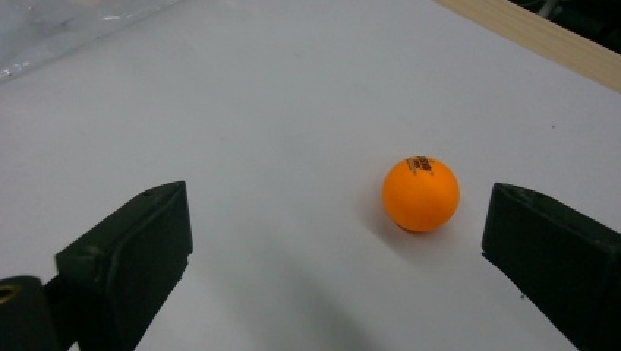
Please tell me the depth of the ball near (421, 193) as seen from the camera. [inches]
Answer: It's about 6.1in away.
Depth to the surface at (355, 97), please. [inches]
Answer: Depth: 9.1in.
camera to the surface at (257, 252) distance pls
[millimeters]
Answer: It's roughly 173mm from the lens.
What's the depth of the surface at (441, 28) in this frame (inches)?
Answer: About 10.8in from the camera.
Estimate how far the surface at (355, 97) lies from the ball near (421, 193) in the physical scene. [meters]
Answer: Close to 0.102m.
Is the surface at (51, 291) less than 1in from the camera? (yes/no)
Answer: no
